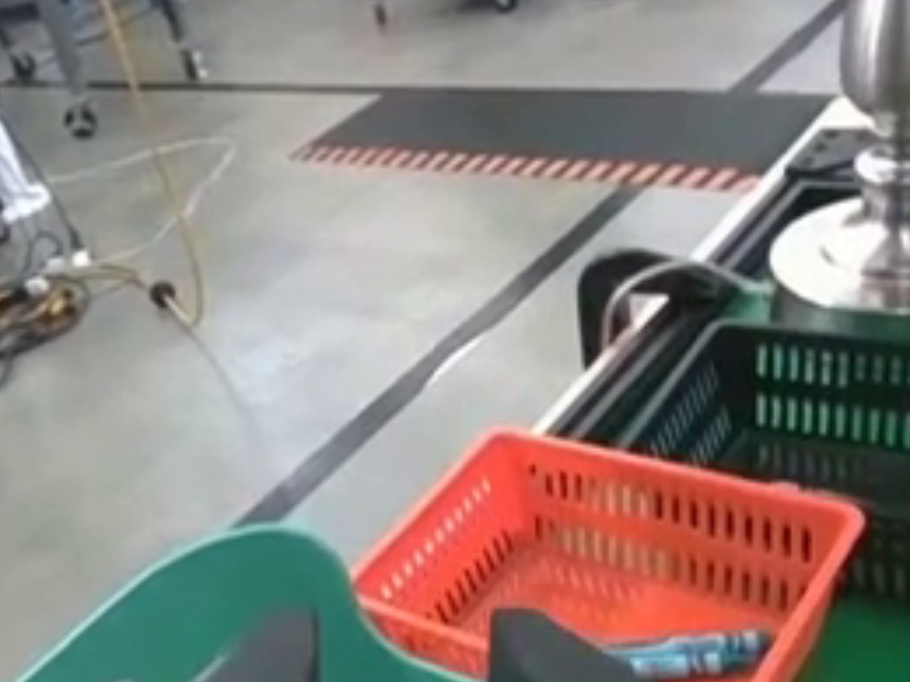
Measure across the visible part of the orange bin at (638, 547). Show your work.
Real size ≈ 15.6 cm
Edges: (397, 531), (821, 622)
Size in pixels = √((821 − 397)² + (622 − 531)²) = 434 px
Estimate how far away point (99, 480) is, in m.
2.30
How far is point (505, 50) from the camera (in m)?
3.79
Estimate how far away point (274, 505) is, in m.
2.07
